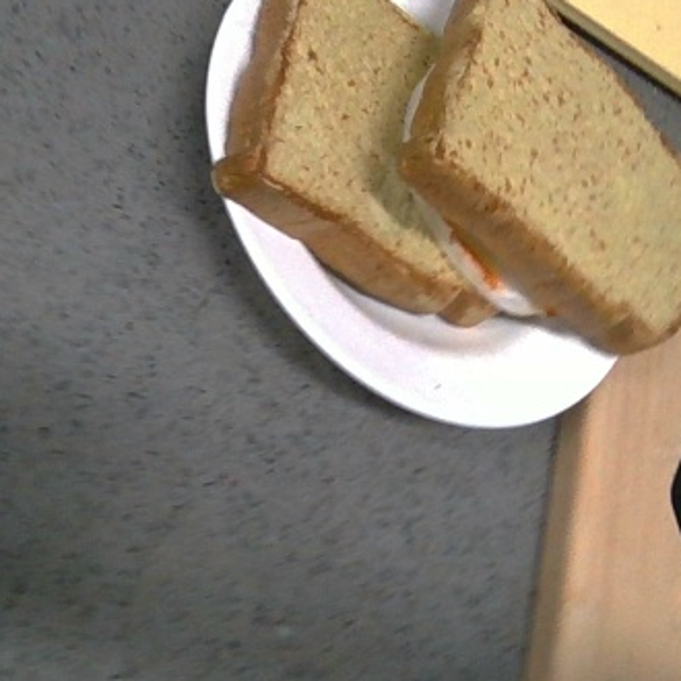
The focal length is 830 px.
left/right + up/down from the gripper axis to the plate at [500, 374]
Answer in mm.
82 millimeters right / 103 millimeters down
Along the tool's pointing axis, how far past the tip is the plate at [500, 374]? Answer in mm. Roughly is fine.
172 millimeters
